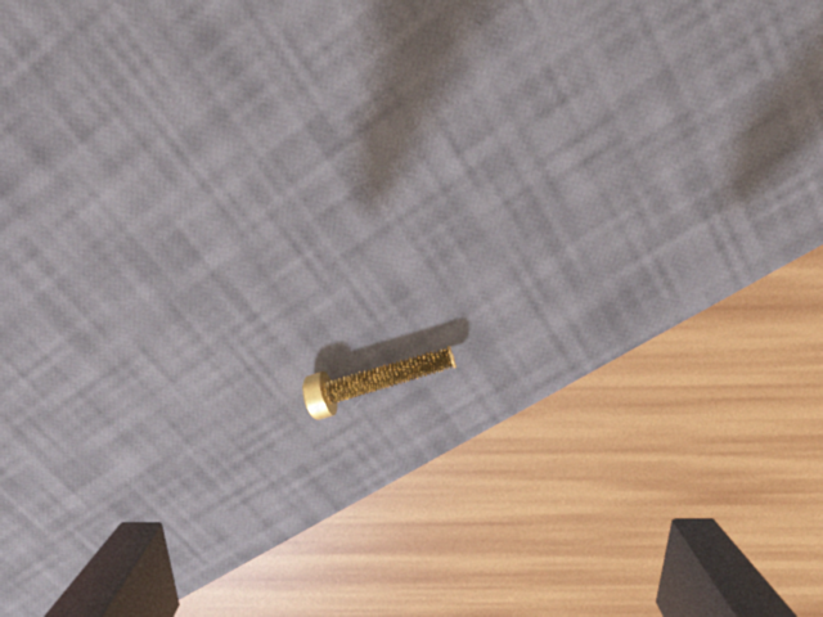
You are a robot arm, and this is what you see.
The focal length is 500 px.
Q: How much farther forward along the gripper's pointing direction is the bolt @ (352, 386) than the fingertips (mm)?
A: approximately 70 millimetres
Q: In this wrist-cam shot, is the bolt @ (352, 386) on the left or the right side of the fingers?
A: left
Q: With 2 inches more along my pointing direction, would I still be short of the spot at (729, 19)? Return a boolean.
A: true
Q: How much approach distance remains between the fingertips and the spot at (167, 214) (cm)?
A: approximately 8.2 centimetres
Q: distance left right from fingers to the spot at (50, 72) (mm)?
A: 105 millimetres left
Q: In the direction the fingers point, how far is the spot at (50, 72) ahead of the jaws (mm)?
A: approximately 82 millimetres
